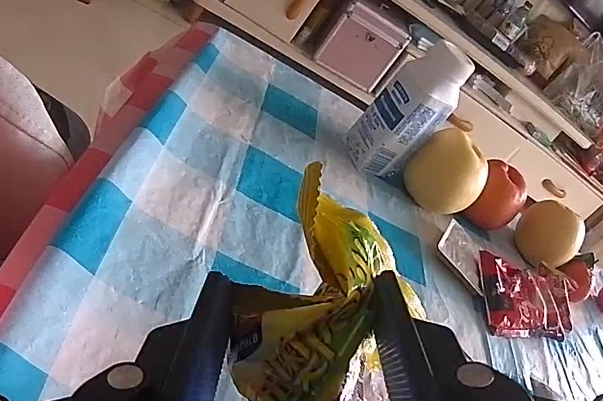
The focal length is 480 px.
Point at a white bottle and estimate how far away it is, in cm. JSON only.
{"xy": [422, 92], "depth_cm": 38.1}
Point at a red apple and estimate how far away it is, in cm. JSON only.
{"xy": [504, 193], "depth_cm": 45.5}
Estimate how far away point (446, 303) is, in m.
0.357
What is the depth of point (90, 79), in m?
1.021
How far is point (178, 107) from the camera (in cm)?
33.3
